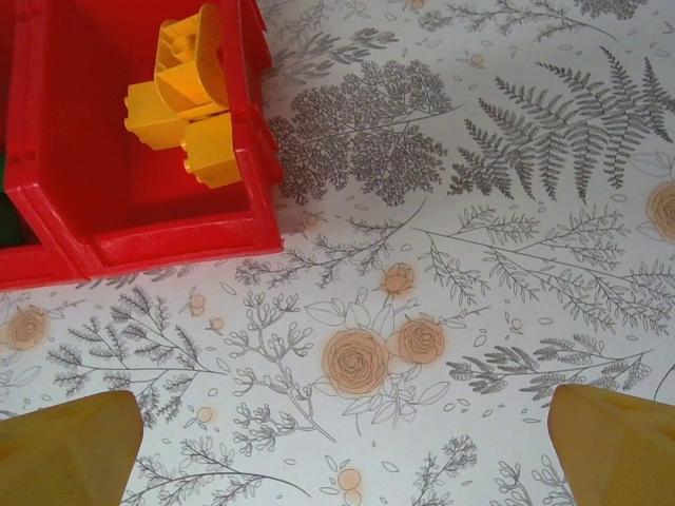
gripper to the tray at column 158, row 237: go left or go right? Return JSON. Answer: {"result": "left"}
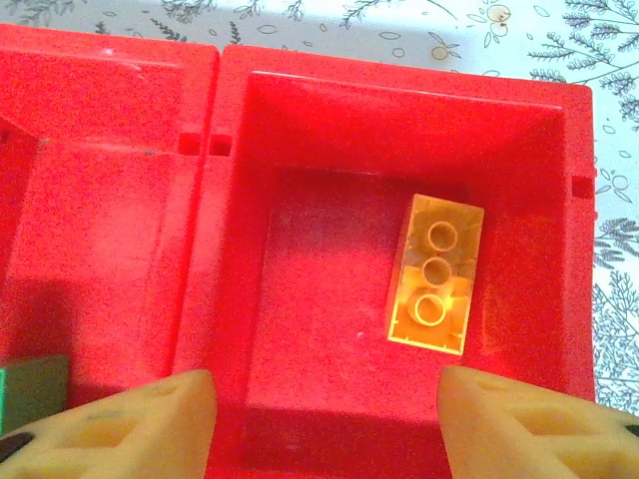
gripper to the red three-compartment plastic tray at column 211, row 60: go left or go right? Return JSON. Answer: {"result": "left"}
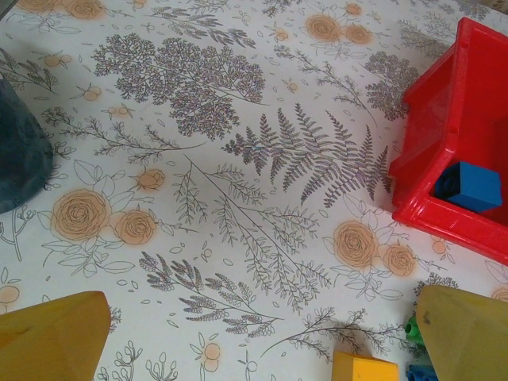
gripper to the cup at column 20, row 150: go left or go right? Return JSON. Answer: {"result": "left"}
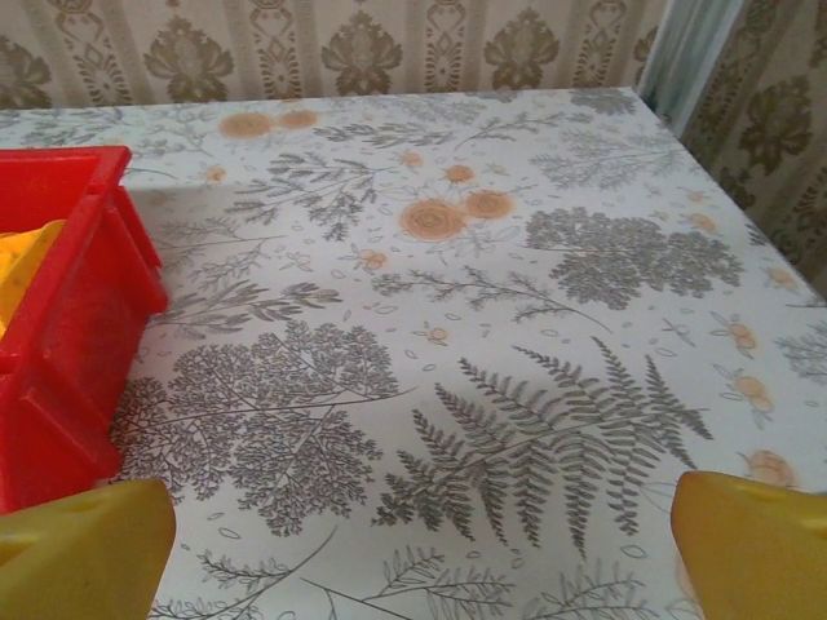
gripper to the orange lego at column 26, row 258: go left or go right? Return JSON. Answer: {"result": "left"}
